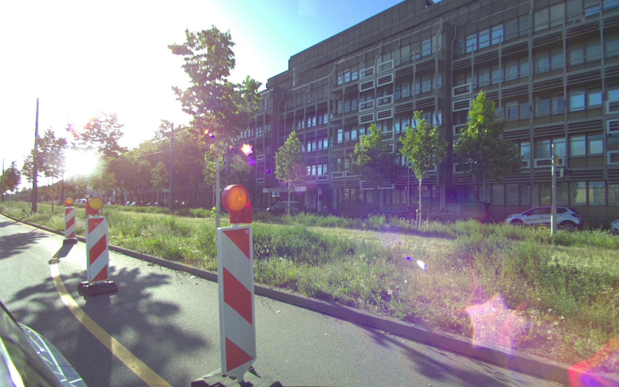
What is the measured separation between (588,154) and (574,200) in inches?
156

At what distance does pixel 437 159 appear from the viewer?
54.0 feet

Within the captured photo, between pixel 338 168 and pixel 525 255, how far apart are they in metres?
39.5

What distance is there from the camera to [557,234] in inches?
451

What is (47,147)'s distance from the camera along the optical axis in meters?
21.5

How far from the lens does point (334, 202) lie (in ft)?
146

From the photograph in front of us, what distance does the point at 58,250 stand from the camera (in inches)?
378

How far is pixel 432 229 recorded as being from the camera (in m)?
14.9

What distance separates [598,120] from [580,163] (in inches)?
140

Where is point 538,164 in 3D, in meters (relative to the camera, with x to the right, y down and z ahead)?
(21.21, -2.44, 29.20)

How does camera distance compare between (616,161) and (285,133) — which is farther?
(285,133)

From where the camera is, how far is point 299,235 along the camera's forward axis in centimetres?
880

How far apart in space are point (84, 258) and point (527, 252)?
9.89 meters

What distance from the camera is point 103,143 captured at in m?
14.6

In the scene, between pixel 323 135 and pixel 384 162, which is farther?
pixel 323 135

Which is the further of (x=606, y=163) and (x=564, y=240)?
(x=606, y=163)

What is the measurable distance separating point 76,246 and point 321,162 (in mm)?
41403

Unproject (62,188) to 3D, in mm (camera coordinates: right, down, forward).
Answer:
(-58192, -872, 77157)

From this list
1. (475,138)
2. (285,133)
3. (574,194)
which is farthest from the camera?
(285,133)

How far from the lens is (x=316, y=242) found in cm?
850

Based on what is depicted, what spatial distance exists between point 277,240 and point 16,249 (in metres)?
8.52

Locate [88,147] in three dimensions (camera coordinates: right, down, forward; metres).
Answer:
(-9.79, -1.97, 14.55)

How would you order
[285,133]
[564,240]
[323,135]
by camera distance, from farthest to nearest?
[285,133], [323,135], [564,240]
